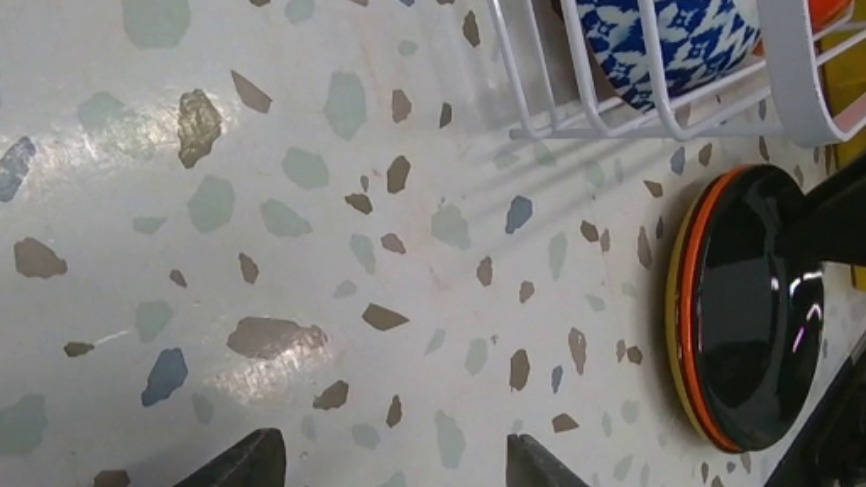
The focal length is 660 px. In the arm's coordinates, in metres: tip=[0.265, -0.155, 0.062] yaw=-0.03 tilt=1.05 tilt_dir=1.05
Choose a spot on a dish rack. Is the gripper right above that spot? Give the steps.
Dish rack: at (557, 110)
Spot straight below the gripper: (278, 425)
Offset right in the picture ~ 0.122 m
Offset up in the picture ~ 0.122 m
Picture right, in the arm's axes = (cos(yaw), sin(yaw)) = (cos(-0.03), sin(-0.03)) = (1.000, -0.030)
Picture up, in the arm's axes = (-sin(yaw), cos(yaw)) = (0.030, 1.000)
Move = offset right * picture right + offset up * picture up = 0.122 * (1.000, -0.030) + 0.122 * (0.030, 1.000) = (0.126, 0.118) m
New position = tip + move = (0.265, -0.155) + (0.126, 0.118) = (0.391, -0.037) m
Distance to move = sqrt(0.126**2 + 0.118**2) = 0.173 m
Lined up (within 0.02 m)? 0.173 >= 0.02, so no
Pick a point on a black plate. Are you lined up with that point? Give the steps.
Black plate: at (760, 298)
Spot straight below the gripper: (278, 425)
Offset right in the picture ~ 0.301 m
Offset up in the picture ~ 0.054 m
Picture right, in the arm's axes = (cos(yaw), sin(yaw)) = (cos(-0.03), sin(-0.03)) = (1.000, -0.030)
Picture up, in the arm's axes = (-sin(yaw), cos(yaw)) = (0.030, 1.000)
Move = offset right * picture right + offset up * picture up = 0.301 * (1.000, -0.030) + 0.054 * (0.030, 1.000) = (0.303, 0.045) m
New position = tip + move = (0.265, -0.155) + (0.303, 0.045) = (0.568, -0.110) m
Distance to move = sqrt(0.303**2 + 0.045**2) = 0.306 m
Lined up (within 0.02 m)? 0.306 >= 0.02, so no
